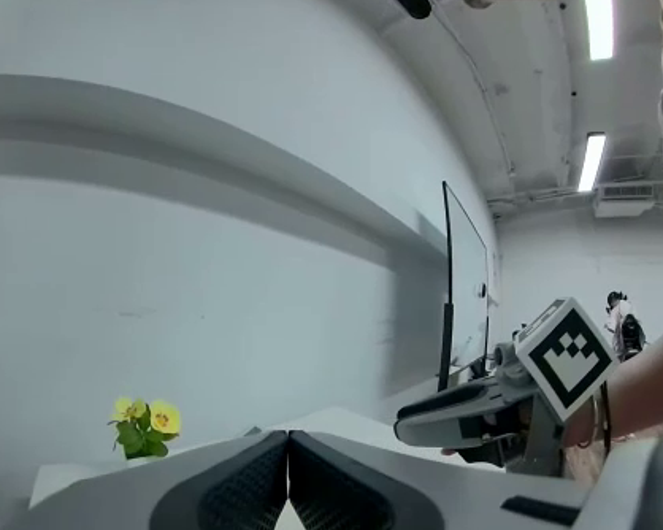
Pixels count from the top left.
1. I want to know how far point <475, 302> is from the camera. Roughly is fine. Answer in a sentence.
From the viewpoint of this photo, point <475, 302> is 143 centimeters away.
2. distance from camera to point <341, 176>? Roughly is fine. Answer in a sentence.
Point <341, 176> sits 77 centimeters from the camera.
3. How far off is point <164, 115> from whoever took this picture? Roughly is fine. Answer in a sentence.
Point <164, 115> is at a depth of 41 centimeters.
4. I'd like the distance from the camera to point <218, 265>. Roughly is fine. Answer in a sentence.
Point <218, 265> lies at roughly 58 centimeters from the camera.
